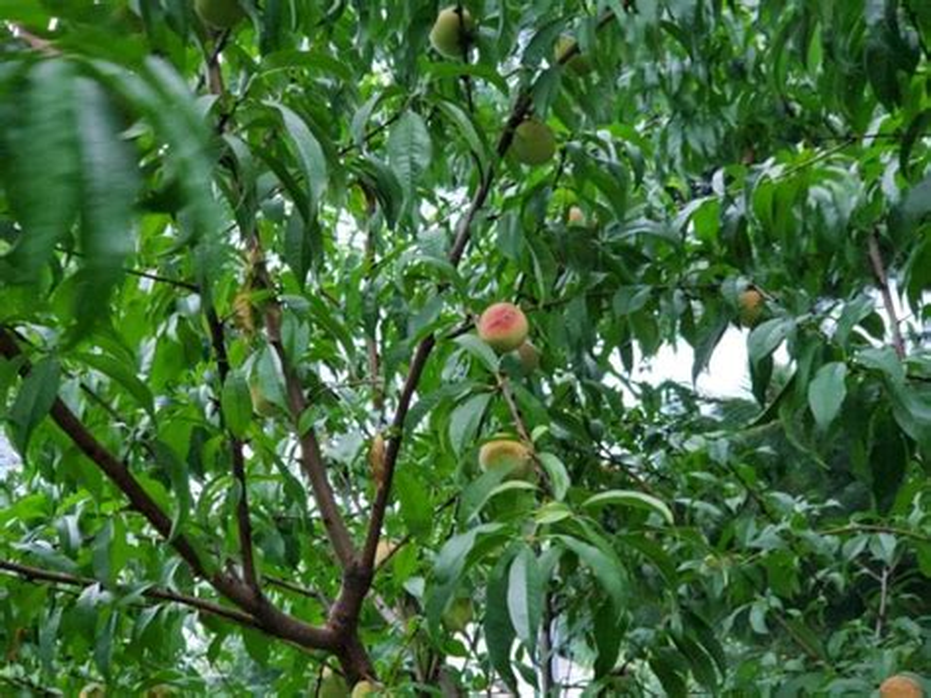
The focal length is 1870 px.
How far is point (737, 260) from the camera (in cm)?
243.5
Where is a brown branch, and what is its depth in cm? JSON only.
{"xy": [415, 372], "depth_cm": 229.7}
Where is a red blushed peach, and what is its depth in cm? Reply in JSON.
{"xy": [507, 457], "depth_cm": 197.6}
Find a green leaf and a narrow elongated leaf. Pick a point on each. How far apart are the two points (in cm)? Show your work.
Green leaf: pixel (103, 201), depth ≈ 107.1 cm
Narrow elongated leaf: pixel (307, 156), depth ≈ 169.3 cm
Difference across the image ≈ 11.1 cm
Depth difference = 169.3 - 107.1 = 62.2 cm
Straight-line distance = √(difference across the image² + depth difference²) = √(11.1² + 62.2²) = 63.2 cm
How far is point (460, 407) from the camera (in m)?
2.091
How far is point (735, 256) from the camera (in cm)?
243.0
